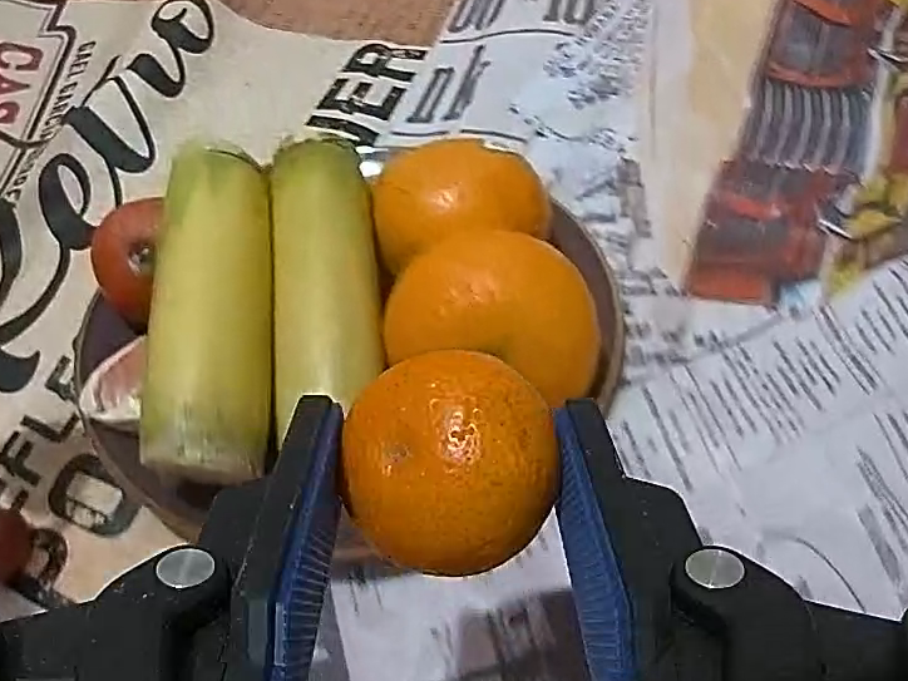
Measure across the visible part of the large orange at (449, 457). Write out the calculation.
Real span ≈ 3.3 cm
Opposite edges: (449, 351), (449, 575)
Span in the image = 575 − 351 = 224 px
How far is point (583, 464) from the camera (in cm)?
10.1
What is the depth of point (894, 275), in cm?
25.5
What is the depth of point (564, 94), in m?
0.367
